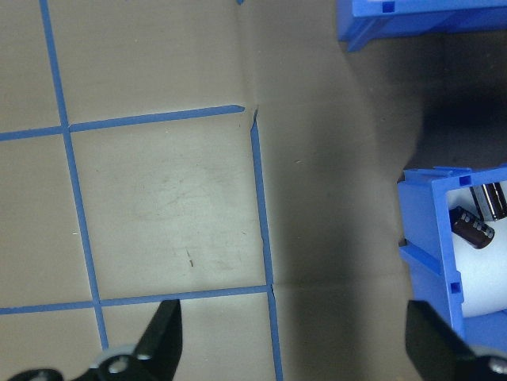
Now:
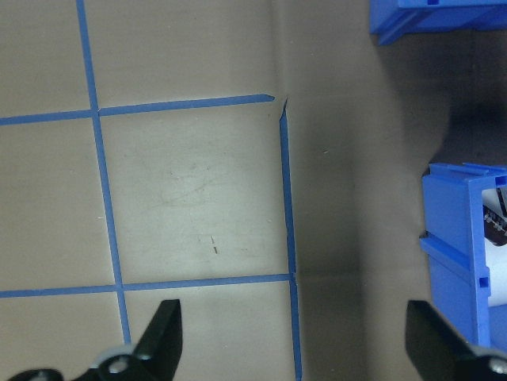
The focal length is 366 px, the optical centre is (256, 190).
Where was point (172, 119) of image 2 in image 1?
[142, 133]
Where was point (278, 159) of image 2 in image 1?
[251, 170]
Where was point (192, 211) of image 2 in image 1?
[167, 225]
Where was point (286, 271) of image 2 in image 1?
[263, 283]
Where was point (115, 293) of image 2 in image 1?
[92, 309]
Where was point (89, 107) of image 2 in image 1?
[59, 124]
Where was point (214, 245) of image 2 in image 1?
[190, 258]
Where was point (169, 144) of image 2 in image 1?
[141, 158]
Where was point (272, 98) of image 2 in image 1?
[242, 109]
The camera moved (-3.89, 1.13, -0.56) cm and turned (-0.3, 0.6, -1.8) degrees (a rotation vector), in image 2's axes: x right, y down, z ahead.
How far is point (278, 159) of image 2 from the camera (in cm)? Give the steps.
Same point in image 1: (251, 170)
Lens distortion: small
Without the rotation = (251, 170) rotated by (0.3, -0.6, 1.8) degrees = (248, 168)
Disparity in x = 248 - 278 = -30 px
Pixels from centre = 248 - 256 = -8 px
Depth = (focal length * move right - pixels from centre * move ahead) / disparity = (366 * (-3.89) - (-8) * (-0.56)) / (-30) = (-1423.74 - 4.48) / (-30) = -1428.22 / (-30) = 47.6 cm
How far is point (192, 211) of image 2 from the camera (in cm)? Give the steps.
Same point in image 1: (167, 225)
Lens distortion: small
Without the rotation = (167, 225) rotated by (0.3, -0.6, 1.8) degrees = (162, 220)
Disparity in x = 162 - 192 = -30 px
Pixels from centre = 162 - 256 = -94 px
Depth = (focal length * move right - pixels from centre * move ahead) / disparity = (366 * (-3.89) - (-94) * (-0.56)) / (-30) = (-1423.74 - 52.64) / (-30) = -1476.38 / (-30) = 49.2 cm
